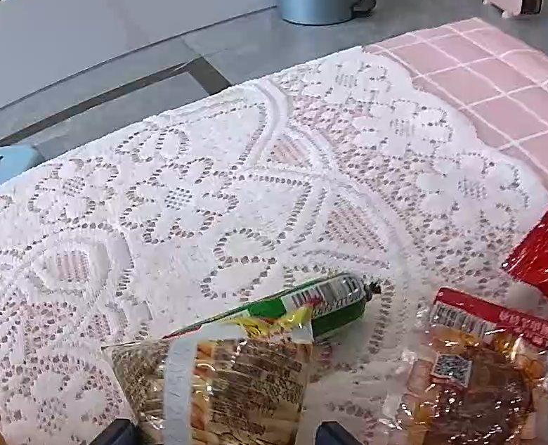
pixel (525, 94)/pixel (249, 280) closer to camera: pixel (249, 280)
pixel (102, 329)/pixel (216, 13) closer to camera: pixel (102, 329)
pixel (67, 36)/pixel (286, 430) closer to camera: pixel (286, 430)
